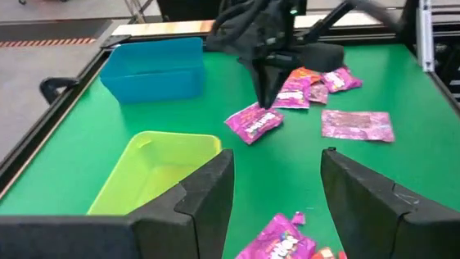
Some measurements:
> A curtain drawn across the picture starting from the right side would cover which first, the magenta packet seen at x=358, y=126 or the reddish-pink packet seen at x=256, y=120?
The magenta packet.
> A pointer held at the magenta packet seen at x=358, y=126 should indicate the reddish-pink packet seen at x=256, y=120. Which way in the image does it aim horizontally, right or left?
Left.
